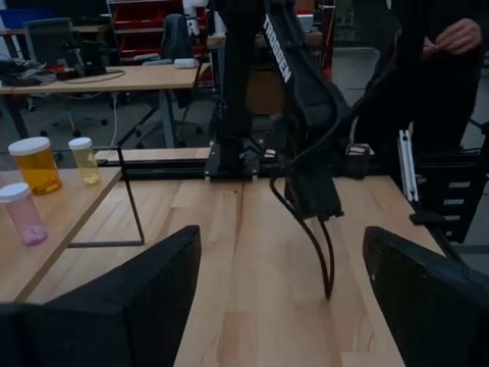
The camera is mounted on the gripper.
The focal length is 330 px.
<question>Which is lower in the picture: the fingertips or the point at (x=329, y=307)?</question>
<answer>the point at (x=329, y=307)</answer>
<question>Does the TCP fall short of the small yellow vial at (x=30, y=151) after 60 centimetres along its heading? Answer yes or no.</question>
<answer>no</answer>
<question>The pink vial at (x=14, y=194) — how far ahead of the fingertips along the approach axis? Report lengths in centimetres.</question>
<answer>19.7 centimetres</answer>
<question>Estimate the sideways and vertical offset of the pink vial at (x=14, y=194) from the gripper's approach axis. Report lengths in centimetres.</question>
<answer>24.5 centimetres left, 5.9 centimetres down</answer>
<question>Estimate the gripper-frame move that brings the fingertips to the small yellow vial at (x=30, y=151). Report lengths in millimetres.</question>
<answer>297 millimetres left, 43 millimetres down, 303 millimetres forward</answer>
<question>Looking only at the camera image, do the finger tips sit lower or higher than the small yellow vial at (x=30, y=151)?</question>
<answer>lower</answer>
